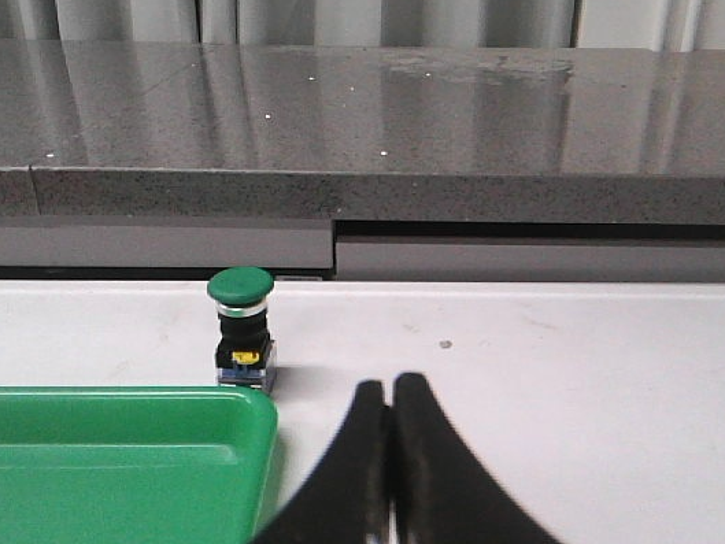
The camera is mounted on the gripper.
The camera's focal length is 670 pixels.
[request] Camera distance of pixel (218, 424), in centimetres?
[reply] 39.0cm.
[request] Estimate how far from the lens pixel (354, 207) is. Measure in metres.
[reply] 0.525m.
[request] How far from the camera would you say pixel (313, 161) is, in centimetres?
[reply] 53.8cm.
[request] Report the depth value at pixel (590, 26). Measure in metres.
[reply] 1.042m.
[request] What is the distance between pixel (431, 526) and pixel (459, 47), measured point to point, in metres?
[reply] 1.068m.
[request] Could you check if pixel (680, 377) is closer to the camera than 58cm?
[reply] Yep.
